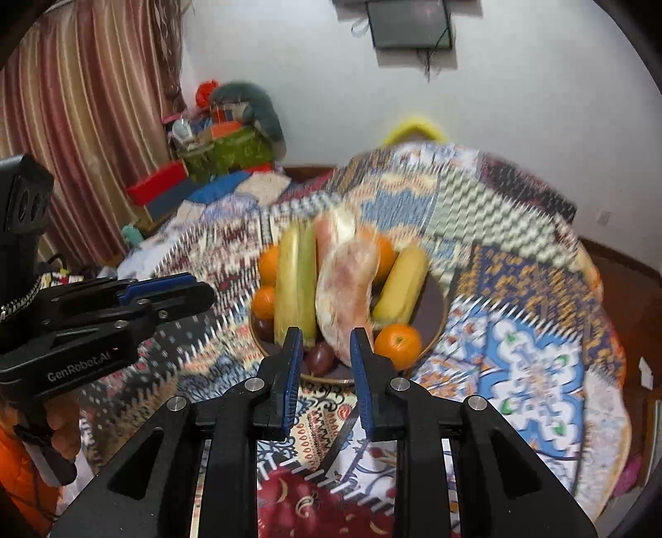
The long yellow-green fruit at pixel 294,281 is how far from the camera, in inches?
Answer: 8.2 inches
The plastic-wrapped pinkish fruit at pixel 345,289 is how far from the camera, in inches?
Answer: 7.8 inches
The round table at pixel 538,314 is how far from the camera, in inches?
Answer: 7.7 inches
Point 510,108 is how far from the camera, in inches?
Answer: 31.1 inches
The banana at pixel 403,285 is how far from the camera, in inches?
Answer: 8.6 inches
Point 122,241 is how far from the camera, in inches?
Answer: 53.5 inches
